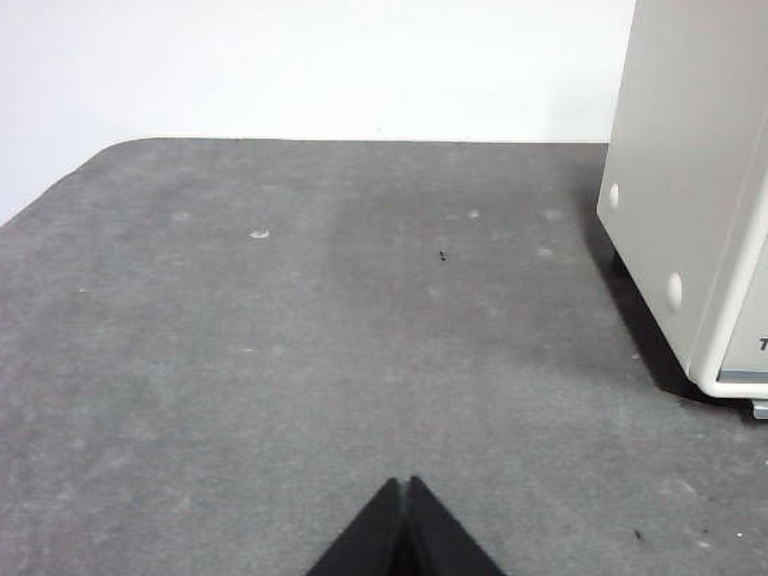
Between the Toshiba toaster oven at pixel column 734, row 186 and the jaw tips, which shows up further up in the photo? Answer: the Toshiba toaster oven at pixel column 734, row 186
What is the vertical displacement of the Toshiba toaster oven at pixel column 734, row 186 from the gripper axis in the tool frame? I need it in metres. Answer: up by 0.038 m
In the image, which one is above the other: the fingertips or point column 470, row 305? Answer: point column 470, row 305
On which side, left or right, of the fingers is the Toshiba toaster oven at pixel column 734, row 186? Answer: right
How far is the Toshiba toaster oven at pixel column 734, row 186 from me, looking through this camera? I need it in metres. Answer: about 0.261 m
